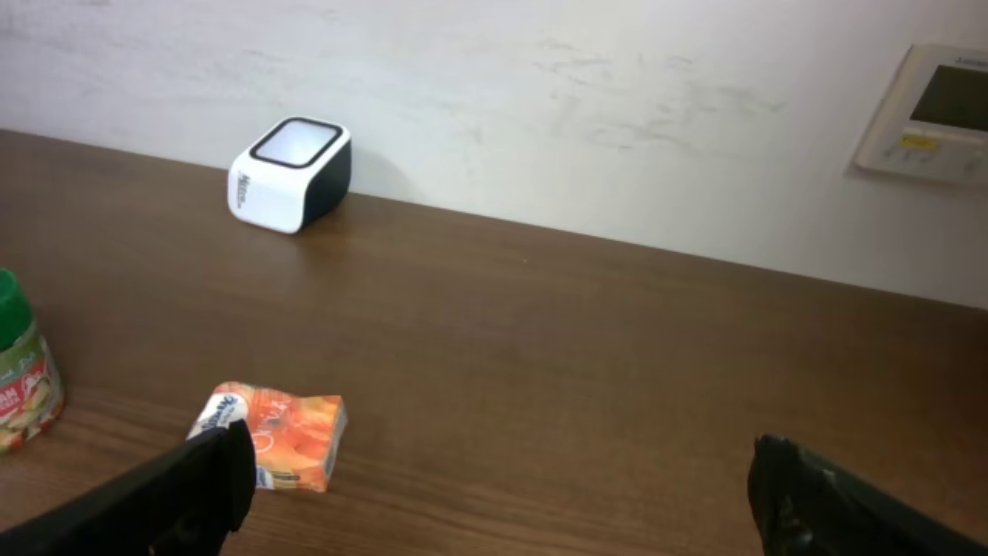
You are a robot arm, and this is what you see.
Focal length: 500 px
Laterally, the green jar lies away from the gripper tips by 9.7 inches left.
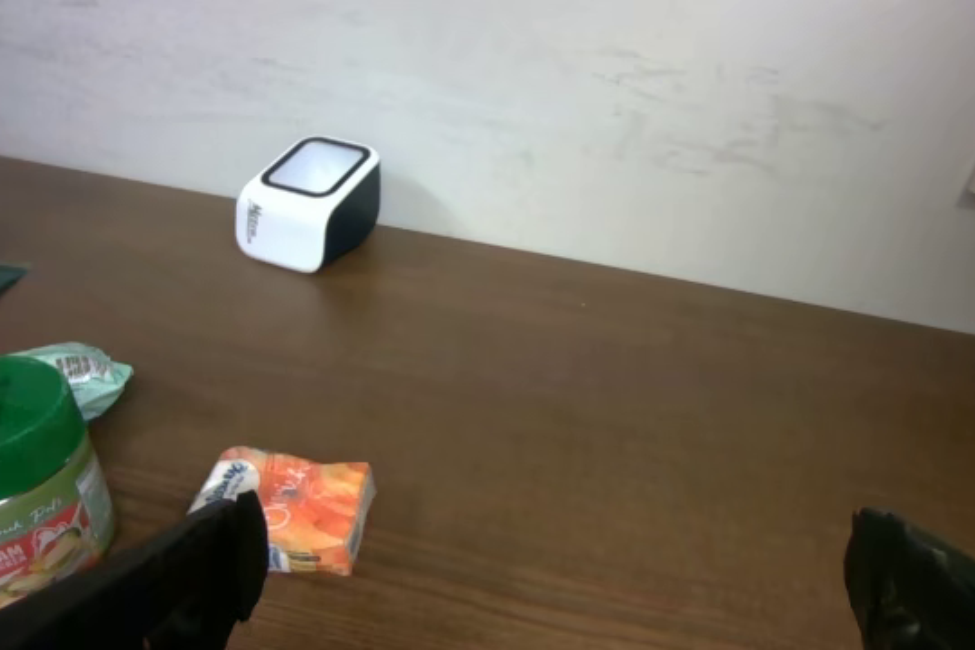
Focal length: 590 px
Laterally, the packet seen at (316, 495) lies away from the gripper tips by 4.2 inches left.
